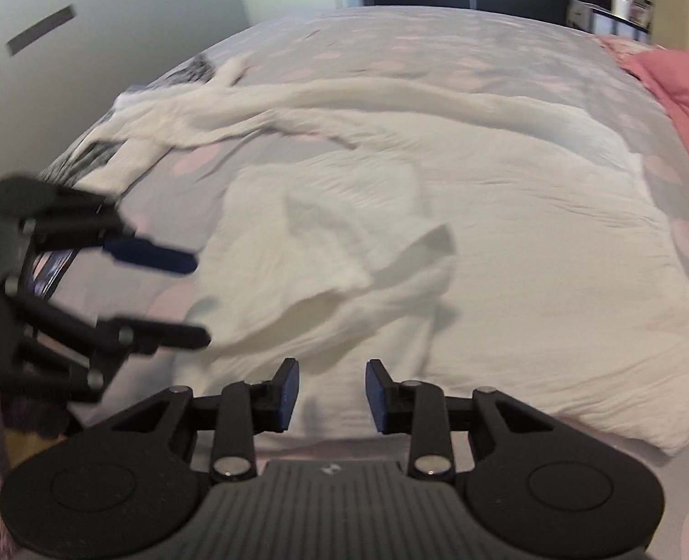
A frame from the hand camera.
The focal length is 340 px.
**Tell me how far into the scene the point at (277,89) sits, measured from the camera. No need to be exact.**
About 0.47 meters

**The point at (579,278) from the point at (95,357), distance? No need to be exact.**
About 0.33 meters

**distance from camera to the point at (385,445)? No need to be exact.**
About 0.19 meters

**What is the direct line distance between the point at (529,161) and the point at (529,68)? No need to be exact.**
About 0.40 meters

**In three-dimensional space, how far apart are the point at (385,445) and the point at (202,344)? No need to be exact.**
About 0.13 meters

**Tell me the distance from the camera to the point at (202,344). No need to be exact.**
About 0.18 meters

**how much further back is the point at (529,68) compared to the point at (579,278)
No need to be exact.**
About 0.30 meters

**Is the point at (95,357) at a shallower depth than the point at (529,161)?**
Yes

